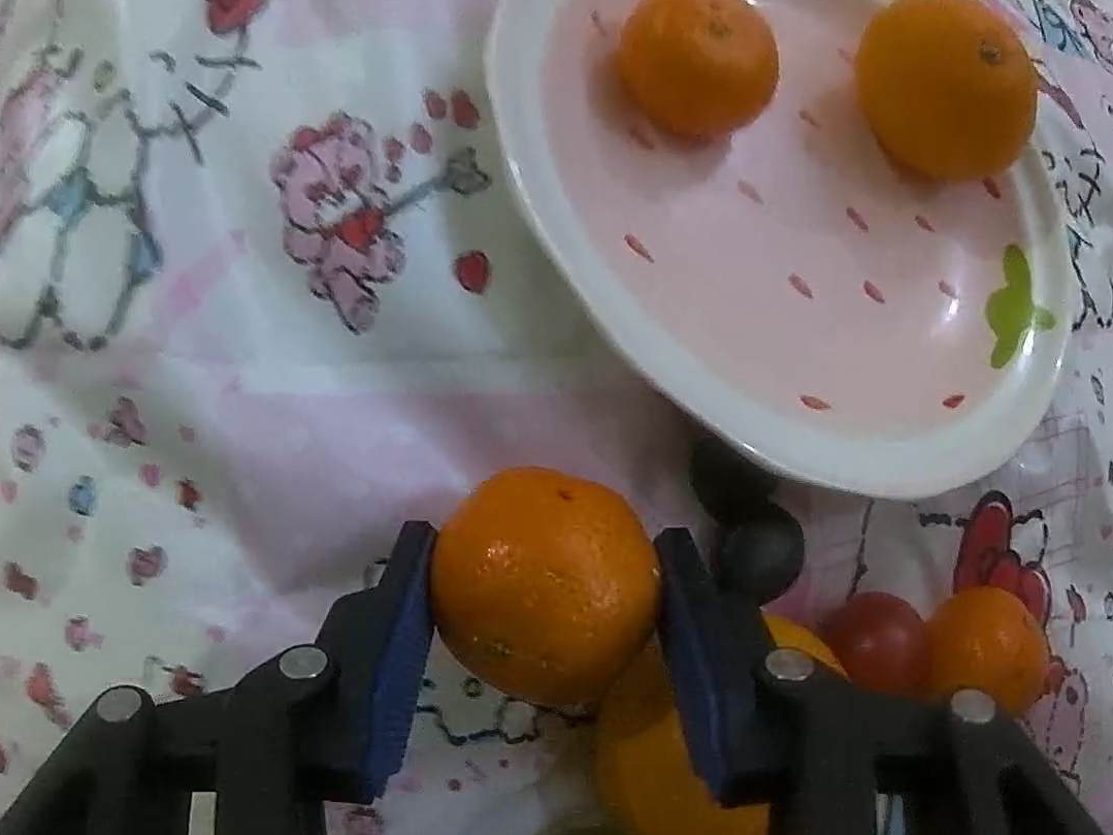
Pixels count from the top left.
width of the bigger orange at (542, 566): 4 cm.
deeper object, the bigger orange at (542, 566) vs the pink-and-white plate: The pink-and-white plate.
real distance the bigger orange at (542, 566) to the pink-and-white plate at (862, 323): 13 cm.
